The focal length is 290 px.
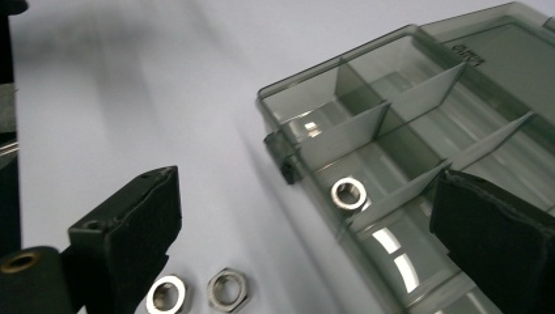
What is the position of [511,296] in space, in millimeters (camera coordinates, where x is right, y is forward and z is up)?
(54, 65, -32)

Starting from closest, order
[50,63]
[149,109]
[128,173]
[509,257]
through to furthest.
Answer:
[509,257], [128,173], [149,109], [50,63]

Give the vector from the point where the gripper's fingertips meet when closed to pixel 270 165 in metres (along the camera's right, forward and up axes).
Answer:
(-0.014, 0.088, 0.000)

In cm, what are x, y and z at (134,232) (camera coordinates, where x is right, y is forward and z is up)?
(-3.3, 6.5, -1.7)

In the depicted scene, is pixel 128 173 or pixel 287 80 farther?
pixel 128 173

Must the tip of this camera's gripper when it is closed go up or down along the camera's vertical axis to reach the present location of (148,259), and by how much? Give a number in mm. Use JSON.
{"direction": "down", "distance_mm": 19}

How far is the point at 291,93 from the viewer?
0.639 feet

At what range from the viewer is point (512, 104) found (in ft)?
0.541

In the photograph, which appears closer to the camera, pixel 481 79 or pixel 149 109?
pixel 481 79

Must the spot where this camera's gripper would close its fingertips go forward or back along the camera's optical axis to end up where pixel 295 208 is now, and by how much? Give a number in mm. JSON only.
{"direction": "forward", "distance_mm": 70}

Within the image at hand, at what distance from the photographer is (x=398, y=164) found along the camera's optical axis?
0.613 feet

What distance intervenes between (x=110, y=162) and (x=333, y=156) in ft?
0.539

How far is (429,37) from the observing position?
19.7 cm

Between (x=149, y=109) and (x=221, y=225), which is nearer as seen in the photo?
(x=221, y=225)

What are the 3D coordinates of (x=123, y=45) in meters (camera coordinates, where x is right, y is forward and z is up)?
(-0.156, 0.288, 0.114)

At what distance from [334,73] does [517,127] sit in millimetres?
113

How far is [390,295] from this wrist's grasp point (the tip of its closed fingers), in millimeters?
63

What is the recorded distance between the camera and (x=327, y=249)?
16.8cm

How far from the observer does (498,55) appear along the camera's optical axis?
23.0cm

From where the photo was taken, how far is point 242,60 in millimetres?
260

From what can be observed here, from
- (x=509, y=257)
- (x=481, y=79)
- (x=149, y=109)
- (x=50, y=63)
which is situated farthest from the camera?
(x=50, y=63)

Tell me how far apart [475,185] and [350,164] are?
0.120m

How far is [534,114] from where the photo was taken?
0.510 feet

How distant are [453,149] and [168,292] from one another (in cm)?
20.3

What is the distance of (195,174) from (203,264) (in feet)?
0.206

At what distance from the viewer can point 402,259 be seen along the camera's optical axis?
160mm

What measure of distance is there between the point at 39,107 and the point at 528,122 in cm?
36.5
